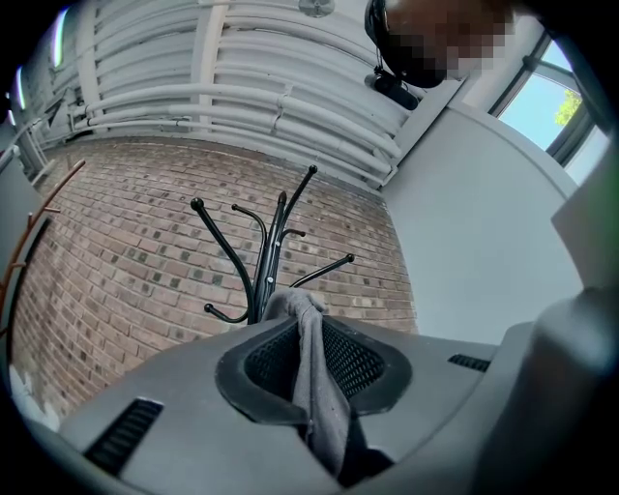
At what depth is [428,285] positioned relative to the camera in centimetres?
79.4

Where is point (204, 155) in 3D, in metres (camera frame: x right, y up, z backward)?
(-0.762, 0.669, -0.826)

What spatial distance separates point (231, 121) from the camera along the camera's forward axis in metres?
0.85

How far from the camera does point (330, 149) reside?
3.344ft

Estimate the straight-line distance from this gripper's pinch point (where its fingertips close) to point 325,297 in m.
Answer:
0.57

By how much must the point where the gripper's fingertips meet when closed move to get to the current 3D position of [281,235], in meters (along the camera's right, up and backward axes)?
(-0.081, 0.084, -0.276)

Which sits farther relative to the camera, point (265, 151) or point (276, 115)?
point (265, 151)

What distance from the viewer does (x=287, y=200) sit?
2.848 feet

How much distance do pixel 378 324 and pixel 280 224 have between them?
2.288 feet

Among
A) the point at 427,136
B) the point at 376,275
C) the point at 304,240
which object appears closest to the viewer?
the point at 304,240

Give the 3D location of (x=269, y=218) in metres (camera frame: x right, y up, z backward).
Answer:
(-0.211, 0.153, -0.751)

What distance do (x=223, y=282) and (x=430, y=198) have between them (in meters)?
1.43

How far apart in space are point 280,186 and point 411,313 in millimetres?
1199

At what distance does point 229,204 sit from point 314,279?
58.8cm

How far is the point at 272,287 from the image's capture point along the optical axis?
0.999 feet

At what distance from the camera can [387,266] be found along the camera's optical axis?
0.91 meters

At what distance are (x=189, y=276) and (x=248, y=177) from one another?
26.96 inches

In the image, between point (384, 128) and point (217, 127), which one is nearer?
point (217, 127)

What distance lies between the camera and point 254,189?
2.679 feet

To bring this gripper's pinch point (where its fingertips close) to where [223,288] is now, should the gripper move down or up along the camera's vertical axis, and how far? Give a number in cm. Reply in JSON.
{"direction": "down", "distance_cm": 10.9}

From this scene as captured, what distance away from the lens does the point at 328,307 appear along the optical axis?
0.62m

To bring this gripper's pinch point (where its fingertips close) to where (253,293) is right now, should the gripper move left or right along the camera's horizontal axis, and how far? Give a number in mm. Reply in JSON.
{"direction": "left", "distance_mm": 126}

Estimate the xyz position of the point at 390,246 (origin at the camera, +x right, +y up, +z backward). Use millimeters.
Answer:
(619, 5, -1034)

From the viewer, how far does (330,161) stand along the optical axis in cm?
112.2

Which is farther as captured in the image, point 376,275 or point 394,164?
point 394,164

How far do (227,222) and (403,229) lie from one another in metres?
1.27

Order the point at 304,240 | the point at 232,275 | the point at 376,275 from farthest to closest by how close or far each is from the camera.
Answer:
the point at 376,275, the point at 304,240, the point at 232,275
